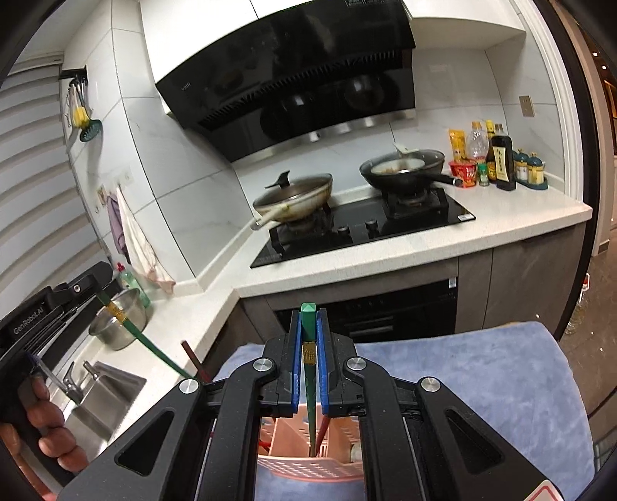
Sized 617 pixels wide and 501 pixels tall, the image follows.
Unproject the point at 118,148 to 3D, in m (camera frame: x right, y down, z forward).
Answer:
(-0.638, -0.370, 0.540)

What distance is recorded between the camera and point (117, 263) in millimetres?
743

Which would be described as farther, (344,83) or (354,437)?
(344,83)

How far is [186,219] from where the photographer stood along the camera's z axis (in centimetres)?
75.2

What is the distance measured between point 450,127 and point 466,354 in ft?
3.34

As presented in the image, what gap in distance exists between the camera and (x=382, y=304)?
2.231 feet

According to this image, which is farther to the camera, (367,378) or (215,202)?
(215,202)

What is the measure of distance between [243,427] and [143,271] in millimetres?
881

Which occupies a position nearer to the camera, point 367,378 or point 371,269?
point 367,378

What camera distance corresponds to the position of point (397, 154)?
2.639 feet

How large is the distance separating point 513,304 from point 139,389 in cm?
116.1

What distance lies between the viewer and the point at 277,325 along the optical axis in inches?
31.22

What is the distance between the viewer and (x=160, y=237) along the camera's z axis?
2.253 ft

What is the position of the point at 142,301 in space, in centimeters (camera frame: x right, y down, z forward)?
(-65.6, 16.7, 76.1)

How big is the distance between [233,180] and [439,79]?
44.43 inches

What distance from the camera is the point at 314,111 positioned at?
0.83 meters

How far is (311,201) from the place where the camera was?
790mm

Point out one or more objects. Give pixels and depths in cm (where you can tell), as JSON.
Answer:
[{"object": "pink basket", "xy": [308, 468]}, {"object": "green chopstick", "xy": [309, 370], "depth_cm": 11.9}, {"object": "blue towel", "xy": [481, 381], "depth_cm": 26.0}]
